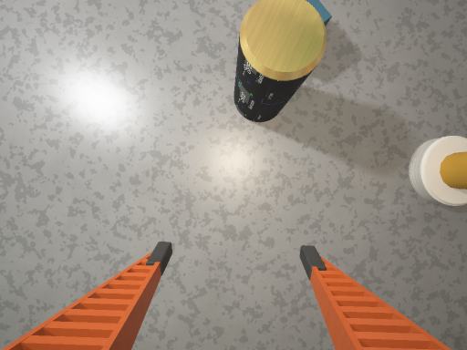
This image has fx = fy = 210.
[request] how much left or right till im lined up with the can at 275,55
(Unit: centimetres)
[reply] right by 2.8
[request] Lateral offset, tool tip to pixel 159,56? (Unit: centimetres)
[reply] left by 10.3
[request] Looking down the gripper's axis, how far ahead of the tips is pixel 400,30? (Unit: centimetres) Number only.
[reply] 24.0
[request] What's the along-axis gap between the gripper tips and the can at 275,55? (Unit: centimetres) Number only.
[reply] 7.6
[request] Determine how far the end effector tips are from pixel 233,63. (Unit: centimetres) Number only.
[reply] 24.7
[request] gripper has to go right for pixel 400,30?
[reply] Yes
